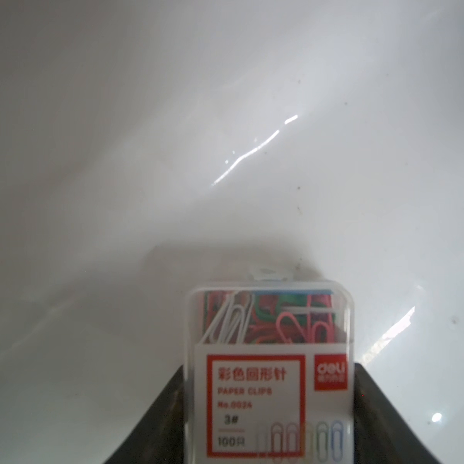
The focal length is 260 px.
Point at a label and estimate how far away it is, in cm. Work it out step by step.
Location: (273, 398)
Opposite edges: (194, 403), (352, 403)
Size in the image = 352 - 194 = 158 px
Actual size ~ 4.5 cm
Distance = focal length * actual size / size in the image = 260 * 4.5 / 158 = 7.4 cm
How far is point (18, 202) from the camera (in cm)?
9.0
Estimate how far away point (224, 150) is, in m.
0.092
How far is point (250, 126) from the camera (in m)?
0.092
